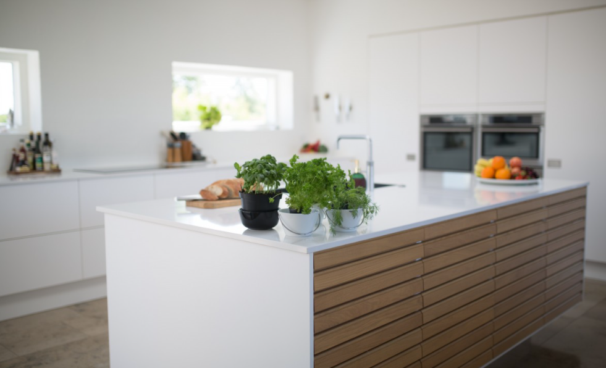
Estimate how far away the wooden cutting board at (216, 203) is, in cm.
247.7
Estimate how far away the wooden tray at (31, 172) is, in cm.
394.2
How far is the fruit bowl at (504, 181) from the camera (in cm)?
319.1
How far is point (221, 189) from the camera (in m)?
2.541
